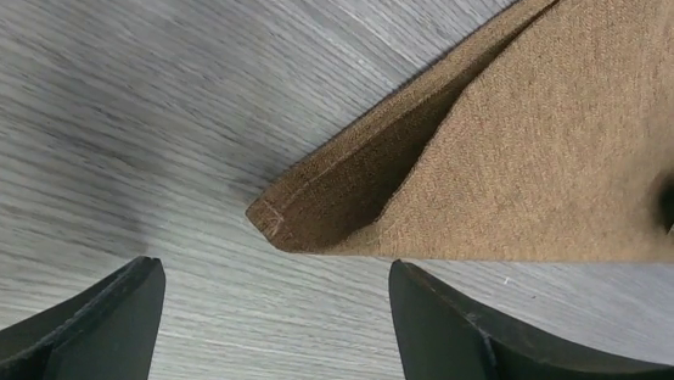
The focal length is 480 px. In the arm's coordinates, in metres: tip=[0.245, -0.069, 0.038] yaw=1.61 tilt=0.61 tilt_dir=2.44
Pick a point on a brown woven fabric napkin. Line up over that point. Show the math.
Brown woven fabric napkin: pixel (526, 150)
Spot straight below the gripper: (242, 233)
Offset right in the image ≈ 0.135 m
Offset up in the image ≈ 0.015 m
Image right, in the arm's axes = (cos(yaw), sin(yaw)) = (cos(1.61), sin(1.61)) = (-0.039, 0.999)
Image up, in the arm's axes = (-sin(yaw), cos(yaw)) = (-0.999, -0.039)
Move = offset right * image right + offset up * image up = 0.135 * (-0.039, 0.999) + 0.015 * (-0.999, -0.039) = (-0.020, 0.134) m
New position = tip + move = (0.245, -0.069) + (-0.020, 0.134) = (0.225, 0.065) m
Distance to move = sqrt((-0.020)^2 + 0.134^2) = 0.135 m
Lined up already (within 0.02 m)? 0.135 >= 0.02, so no
